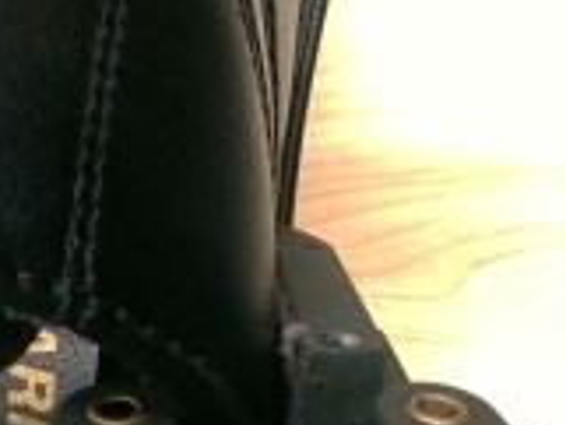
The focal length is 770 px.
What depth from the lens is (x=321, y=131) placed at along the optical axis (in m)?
0.215

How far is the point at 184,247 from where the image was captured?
76mm

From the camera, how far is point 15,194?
0.209 feet

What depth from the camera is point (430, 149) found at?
0.696 feet

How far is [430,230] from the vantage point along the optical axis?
216 millimetres

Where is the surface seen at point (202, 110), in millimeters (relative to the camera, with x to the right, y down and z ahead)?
(-9, -10, 79)

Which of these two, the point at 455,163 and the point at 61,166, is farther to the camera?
the point at 455,163

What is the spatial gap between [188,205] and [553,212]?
156 millimetres

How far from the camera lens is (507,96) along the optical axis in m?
0.207

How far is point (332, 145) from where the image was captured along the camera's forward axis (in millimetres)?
215

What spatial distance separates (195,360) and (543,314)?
162mm

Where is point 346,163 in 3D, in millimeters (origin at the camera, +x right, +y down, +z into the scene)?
(16, -13, 216)

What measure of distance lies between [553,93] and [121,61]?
15.8 cm

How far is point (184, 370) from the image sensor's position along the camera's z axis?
0.075m

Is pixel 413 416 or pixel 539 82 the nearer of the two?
pixel 413 416

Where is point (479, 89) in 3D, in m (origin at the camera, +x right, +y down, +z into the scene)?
(0.049, -0.031, 0.208)

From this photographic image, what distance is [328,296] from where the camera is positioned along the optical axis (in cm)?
9.5

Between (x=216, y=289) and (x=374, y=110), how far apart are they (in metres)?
0.141

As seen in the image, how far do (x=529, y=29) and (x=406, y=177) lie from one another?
0.047m

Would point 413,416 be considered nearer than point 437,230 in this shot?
Yes
